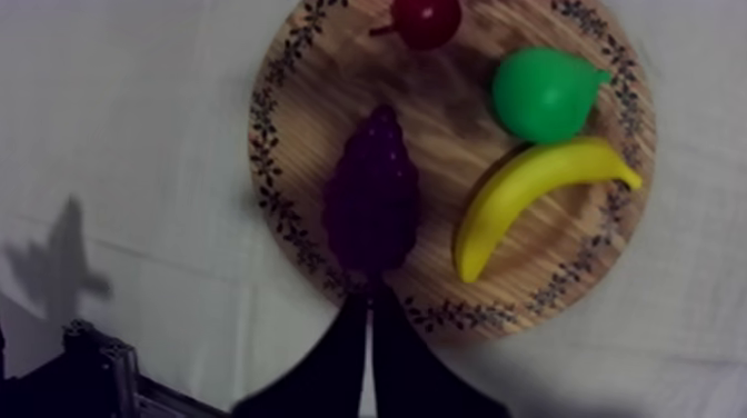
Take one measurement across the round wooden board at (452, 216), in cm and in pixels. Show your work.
Physical size ≈ 22.4 cm
Endpoints: (452, 41), (452, 341)
Size in the image = 341 - 41 = 300 px
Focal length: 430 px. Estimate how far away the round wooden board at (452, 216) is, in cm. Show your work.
Distance from the camera = focal length · physical size / size in the image = 430 · 22.4 / 300 = 32.1 cm
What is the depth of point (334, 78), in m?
0.312
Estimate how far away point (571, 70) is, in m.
0.234
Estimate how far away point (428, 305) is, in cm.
31.7
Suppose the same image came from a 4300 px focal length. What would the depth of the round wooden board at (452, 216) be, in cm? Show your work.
Distance from the camera = focal length · physical size / size in the image = 4300 · 22.4 / 300 = 321.1 cm
